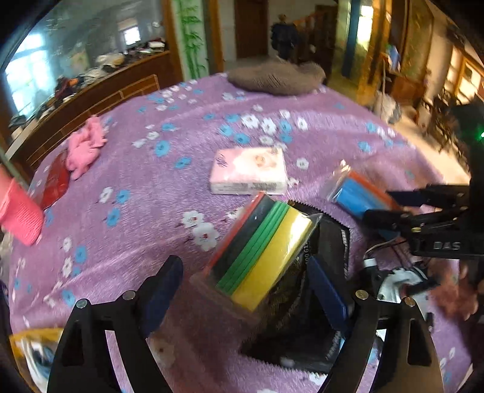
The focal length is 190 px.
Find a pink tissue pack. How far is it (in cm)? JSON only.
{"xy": [248, 172], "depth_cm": 16.6}
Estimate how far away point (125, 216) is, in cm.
16.3
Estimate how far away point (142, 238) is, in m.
0.15
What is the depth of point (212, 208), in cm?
16.3
